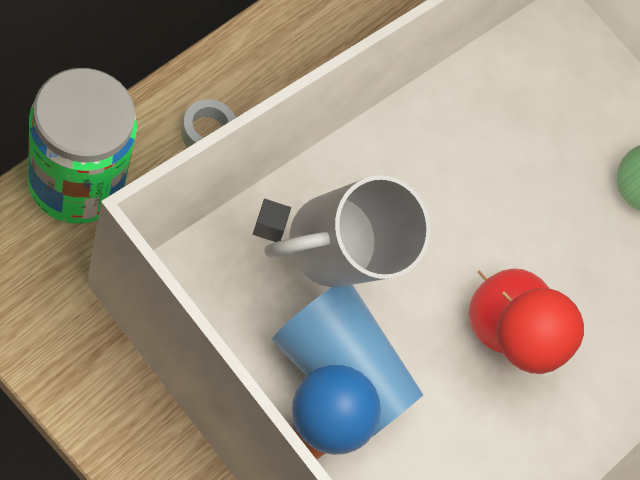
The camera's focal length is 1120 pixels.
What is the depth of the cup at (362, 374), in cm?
86.2
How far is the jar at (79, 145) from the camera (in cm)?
82.6
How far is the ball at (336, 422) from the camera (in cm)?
81.8
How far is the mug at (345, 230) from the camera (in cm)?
83.1
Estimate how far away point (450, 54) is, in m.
1.08
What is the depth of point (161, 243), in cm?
93.6
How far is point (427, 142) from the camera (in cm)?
104.3
